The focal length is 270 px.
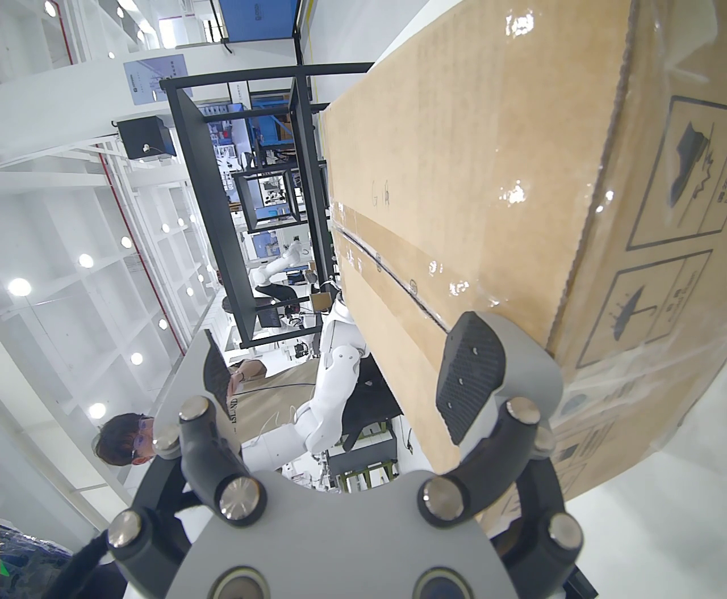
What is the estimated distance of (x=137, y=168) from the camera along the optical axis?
377.3 centimetres

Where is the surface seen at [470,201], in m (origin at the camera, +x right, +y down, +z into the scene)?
(0.040, -0.034, 0.091)

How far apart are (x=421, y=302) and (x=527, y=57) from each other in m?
0.107

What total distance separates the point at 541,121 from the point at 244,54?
459.1cm

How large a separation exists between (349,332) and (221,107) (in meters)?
3.996

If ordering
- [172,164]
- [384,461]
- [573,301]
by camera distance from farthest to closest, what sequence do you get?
[172,164] > [384,461] > [573,301]

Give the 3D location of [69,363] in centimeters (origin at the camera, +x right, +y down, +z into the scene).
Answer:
(-291.6, 62.4, 266.9)

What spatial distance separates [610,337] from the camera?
7.8 cm

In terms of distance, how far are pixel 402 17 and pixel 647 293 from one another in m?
1.842

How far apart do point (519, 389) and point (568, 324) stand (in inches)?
0.87

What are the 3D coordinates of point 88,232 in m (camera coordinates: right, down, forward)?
(-3.263, -0.872, 3.191)

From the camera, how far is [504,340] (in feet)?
0.253

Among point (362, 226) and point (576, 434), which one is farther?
point (362, 226)

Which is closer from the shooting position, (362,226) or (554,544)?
(554,544)

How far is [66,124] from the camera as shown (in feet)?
8.706

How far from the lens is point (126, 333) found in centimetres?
351.1

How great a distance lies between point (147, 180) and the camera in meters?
3.861

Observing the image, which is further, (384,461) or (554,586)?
(384,461)

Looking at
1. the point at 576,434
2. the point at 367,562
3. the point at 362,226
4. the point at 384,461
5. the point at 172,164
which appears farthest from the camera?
the point at 172,164

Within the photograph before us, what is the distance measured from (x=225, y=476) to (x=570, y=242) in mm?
100

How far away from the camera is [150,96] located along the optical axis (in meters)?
2.864

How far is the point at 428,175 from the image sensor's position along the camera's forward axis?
0.112 meters

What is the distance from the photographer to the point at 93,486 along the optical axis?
238.1cm
